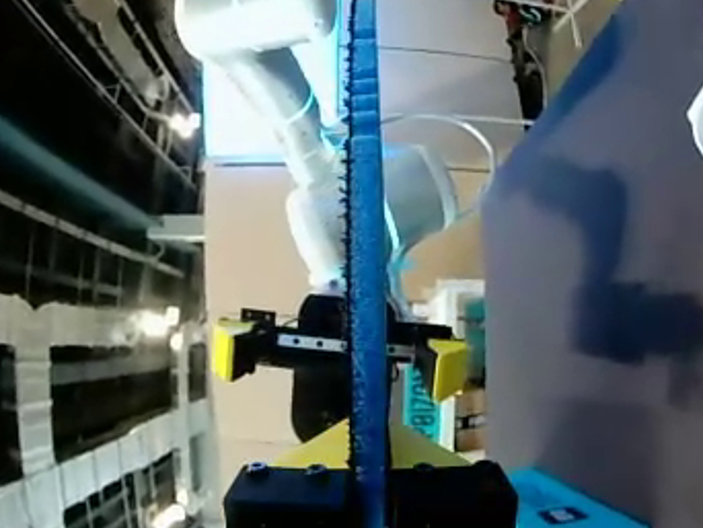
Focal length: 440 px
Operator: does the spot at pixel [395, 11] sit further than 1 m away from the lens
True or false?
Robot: true
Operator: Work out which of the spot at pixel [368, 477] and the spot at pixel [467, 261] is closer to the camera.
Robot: The spot at pixel [368, 477] is nearer the lens.
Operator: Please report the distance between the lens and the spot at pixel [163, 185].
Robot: I'd estimate 5.05 m.
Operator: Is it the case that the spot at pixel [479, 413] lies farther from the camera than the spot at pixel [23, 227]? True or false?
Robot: false
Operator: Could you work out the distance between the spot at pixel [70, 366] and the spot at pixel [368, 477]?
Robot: They're about 4.76 m apart.
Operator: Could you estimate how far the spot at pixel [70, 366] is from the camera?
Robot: Approximately 3.71 m.
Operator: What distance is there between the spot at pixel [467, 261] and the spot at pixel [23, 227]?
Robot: Somewhere around 3.66 m.
